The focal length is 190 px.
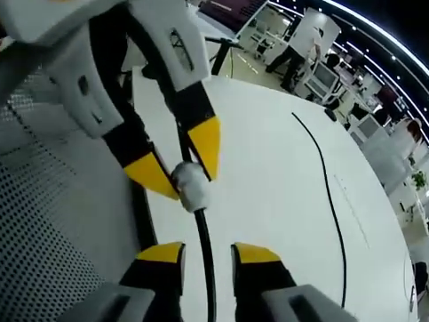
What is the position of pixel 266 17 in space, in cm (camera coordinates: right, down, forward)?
(156.4, -425.3, 421.1)

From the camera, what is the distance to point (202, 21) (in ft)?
1.915

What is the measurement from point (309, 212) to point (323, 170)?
209 millimetres

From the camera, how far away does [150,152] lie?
3.84 inches

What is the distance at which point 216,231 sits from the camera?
27.4cm

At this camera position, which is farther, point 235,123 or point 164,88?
point 235,123

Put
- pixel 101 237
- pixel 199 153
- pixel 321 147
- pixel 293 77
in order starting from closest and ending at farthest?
pixel 199 153 → pixel 101 237 → pixel 321 147 → pixel 293 77

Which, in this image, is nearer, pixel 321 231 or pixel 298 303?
pixel 298 303

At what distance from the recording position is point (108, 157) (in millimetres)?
276

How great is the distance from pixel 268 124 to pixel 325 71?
264.5 cm

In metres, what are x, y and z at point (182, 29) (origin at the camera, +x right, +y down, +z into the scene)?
(-0.015, -0.063, 0.074)

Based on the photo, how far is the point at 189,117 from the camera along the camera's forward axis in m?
0.098

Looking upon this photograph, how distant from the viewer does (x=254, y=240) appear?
287 mm

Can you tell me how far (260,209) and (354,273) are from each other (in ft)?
1.087

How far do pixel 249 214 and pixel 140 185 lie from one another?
19.0 cm

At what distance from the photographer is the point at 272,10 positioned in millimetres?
4150

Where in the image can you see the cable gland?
(187,185)

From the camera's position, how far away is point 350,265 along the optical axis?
0.324m
